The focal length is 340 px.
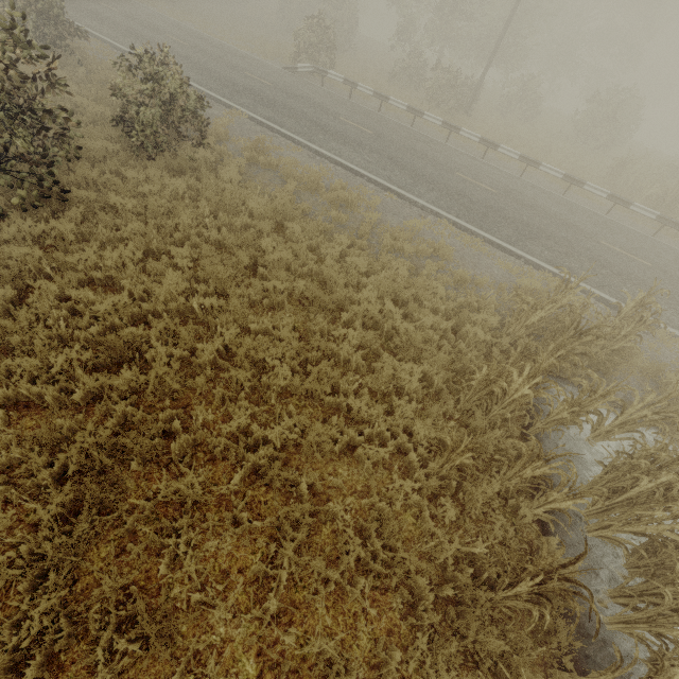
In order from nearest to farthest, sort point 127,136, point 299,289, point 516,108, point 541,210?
point 299,289 < point 127,136 < point 541,210 < point 516,108

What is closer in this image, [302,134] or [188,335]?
[188,335]

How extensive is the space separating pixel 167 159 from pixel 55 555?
9.39 meters

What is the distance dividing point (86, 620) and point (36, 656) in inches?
16.6

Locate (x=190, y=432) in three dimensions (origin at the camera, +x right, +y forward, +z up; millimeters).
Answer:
(-2183, 4973, -1360)

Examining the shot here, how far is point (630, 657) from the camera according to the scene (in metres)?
4.45

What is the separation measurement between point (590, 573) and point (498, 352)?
3.80 m

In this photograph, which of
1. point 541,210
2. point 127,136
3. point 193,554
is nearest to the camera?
point 193,554

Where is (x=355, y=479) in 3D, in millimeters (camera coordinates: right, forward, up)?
(247, 5094, -2093)

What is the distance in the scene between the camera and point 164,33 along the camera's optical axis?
18234 mm

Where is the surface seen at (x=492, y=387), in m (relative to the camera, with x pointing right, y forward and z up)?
(2.55, 5.65, -0.80)

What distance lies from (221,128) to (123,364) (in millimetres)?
9297

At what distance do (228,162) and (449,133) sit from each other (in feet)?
39.0

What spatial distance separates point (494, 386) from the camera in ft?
18.4

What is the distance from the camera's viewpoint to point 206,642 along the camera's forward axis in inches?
140

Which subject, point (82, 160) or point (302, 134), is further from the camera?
point (302, 134)

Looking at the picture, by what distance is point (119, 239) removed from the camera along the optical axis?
7.32 m

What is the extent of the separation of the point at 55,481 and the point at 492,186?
51.1ft

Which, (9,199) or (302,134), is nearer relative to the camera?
(9,199)

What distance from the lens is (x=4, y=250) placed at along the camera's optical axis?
5.91 metres

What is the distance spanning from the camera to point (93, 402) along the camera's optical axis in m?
4.97

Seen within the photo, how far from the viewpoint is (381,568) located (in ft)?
13.6

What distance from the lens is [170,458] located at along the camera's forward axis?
471cm
